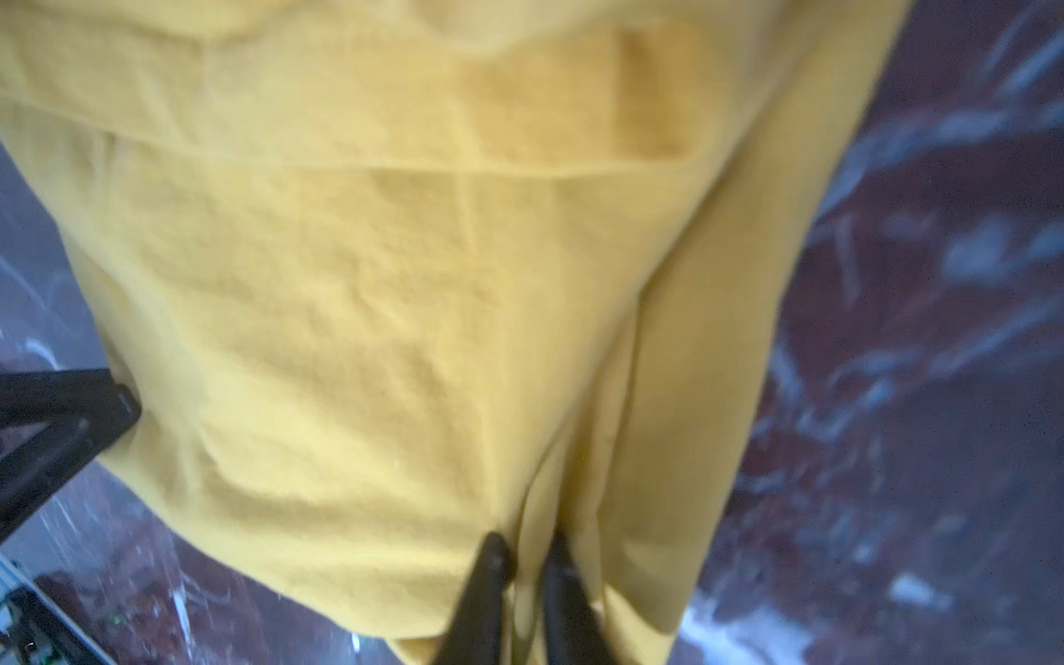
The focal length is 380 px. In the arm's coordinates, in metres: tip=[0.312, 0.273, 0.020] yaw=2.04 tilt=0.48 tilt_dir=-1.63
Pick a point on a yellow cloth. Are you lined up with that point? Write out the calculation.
Yellow cloth: pixel (434, 231)
Going straight down, the gripper lands at: (514, 549)
Gap right in the image ≈ -0.016 m
Gap up in the image ≈ 0.072 m
Image right, in the arm's axes = (cos(yaw), sin(yaw)) = (cos(2.04), sin(2.04)) = (-0.452, 0.892)
Image up, in the arm's axes = (-sin(yaw), cos(yaw)) = (-0.892, -0.452)
Move = gap right × image right + gap up × image up = -0.016 × (-0.452, 0.892) + 0.072 × (-0.892, -0.452) = (-0.057, -0.047) m
Goal = tip + move = (0.312, 0.273) + (-0.057, -0.047) = (0.255, 0.226) m
Distance to move = √((-0.057)² + (-0.047)²) = 0.074 m
Lined up (within 0.02 m)? 0.074 ≥ 0.02, so no
